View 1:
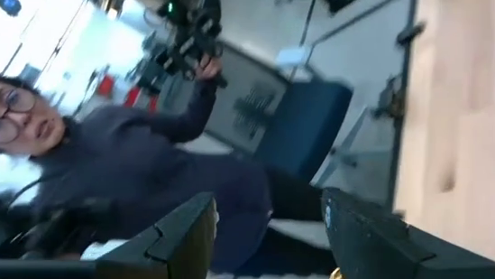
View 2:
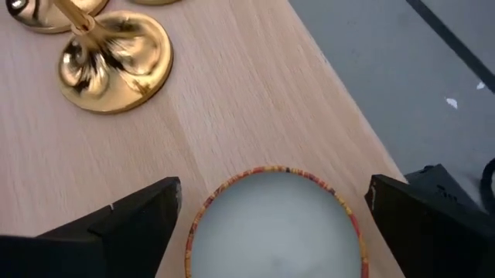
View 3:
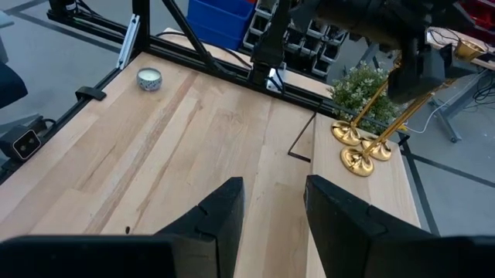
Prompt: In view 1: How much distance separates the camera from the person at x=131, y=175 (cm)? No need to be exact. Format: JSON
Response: {"result_cm": 61}

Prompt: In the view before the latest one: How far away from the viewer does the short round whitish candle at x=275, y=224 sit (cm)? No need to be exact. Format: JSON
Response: {"result_cm": 8}

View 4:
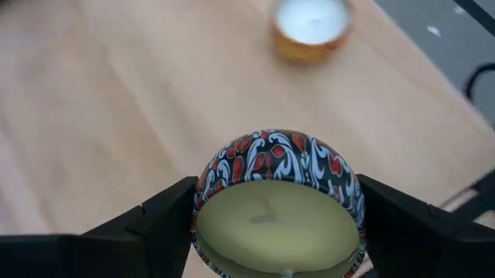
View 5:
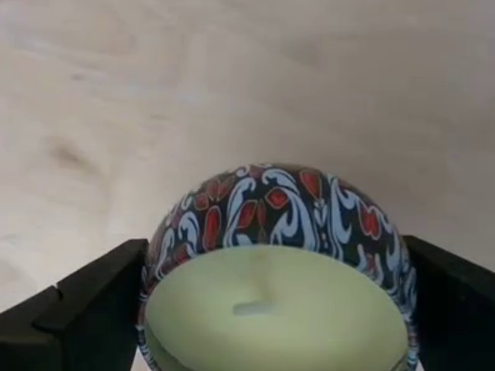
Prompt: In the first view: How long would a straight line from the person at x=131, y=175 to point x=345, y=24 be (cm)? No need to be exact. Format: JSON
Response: {"result_cm": 222}

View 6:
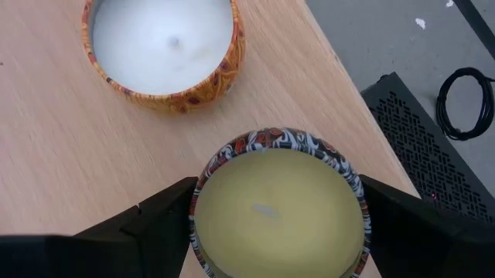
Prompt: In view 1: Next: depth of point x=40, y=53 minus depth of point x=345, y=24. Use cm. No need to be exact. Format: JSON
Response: {"result_cm": 90}

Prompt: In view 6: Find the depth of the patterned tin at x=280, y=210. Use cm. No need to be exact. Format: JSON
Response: {"result_cm": 9}

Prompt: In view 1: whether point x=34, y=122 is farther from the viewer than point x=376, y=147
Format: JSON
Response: {"result": false}

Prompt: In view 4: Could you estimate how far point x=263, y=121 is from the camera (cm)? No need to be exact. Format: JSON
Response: {"result_cm": 21}

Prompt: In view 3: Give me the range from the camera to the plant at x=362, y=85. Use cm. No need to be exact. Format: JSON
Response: {"result_cm": 61}

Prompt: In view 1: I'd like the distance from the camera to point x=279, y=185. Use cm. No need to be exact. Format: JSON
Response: {"result_cm": 84}

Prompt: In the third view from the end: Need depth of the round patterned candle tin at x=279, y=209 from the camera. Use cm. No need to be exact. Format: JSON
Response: {"result_cm": 8}

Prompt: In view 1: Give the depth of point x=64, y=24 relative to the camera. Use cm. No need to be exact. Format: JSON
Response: {"result_cm": 331}

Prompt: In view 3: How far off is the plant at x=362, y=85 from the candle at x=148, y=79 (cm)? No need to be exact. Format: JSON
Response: {"result_cm": 53}

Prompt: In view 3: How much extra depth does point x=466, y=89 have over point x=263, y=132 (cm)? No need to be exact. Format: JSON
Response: {"result_cm": 184}

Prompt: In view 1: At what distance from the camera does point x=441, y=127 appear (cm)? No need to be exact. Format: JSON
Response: {"result_cm": 51}

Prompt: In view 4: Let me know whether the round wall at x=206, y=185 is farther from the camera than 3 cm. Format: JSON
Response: {"result": true}

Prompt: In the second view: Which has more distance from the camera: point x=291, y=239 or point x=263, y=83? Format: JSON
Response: {"result": "point x=263, y=83"}

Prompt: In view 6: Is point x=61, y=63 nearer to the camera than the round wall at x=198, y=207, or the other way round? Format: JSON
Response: {"result": "round wall at x=198, y=207"}

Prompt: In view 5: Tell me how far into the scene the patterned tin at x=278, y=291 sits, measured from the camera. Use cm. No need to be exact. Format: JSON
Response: {"result_cm": 8}

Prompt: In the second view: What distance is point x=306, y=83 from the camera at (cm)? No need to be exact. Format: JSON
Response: {"result_cm": 14}

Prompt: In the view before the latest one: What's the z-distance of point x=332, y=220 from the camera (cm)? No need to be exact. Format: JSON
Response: {"result_cm": 7}

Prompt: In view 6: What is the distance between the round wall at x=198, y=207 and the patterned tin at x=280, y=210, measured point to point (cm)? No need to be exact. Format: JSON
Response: {"result_cm": 3}

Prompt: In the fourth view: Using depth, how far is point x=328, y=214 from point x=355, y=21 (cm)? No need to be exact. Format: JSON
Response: {"result_cm": 21}

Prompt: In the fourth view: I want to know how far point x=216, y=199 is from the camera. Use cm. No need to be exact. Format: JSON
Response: {"result_cm": 8}

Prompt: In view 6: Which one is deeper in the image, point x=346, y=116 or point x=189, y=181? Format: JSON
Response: {"result": "point x=346, y=116"}

